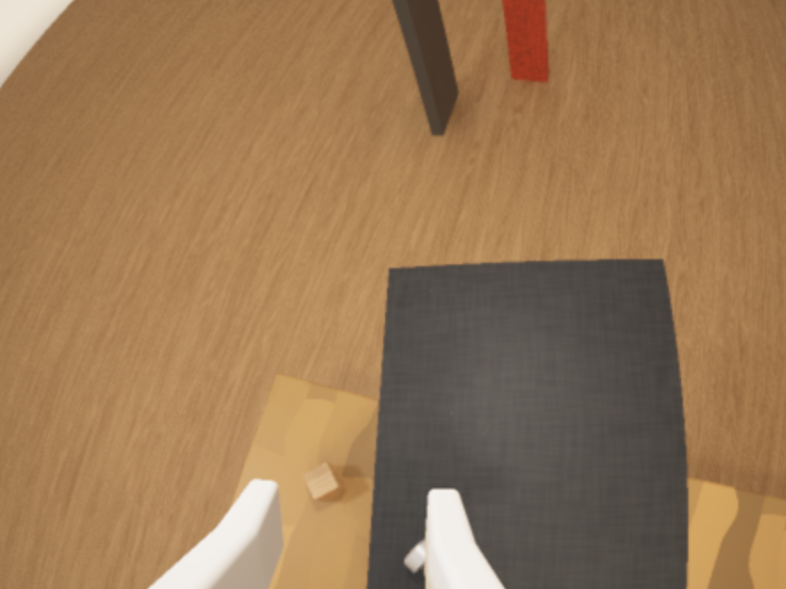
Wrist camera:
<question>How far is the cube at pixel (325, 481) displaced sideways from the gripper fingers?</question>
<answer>0.060 m left, more or less.</answer>
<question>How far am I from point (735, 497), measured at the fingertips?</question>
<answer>roughly 0.404 m</answer>
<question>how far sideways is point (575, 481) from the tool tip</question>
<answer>Just about 0.157 m right.</answer>
